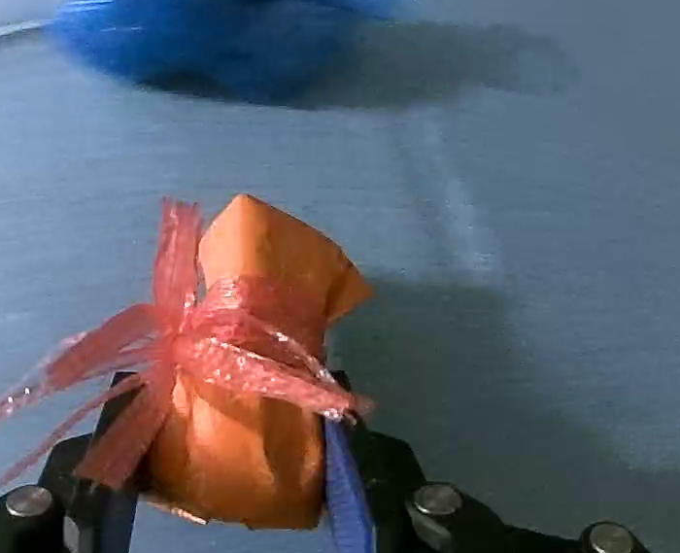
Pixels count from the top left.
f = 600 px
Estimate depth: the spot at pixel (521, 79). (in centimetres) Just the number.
24.6
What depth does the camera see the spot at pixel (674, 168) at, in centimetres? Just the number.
23.4
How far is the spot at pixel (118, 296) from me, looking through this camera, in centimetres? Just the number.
15.3
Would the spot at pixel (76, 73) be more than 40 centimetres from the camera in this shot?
no
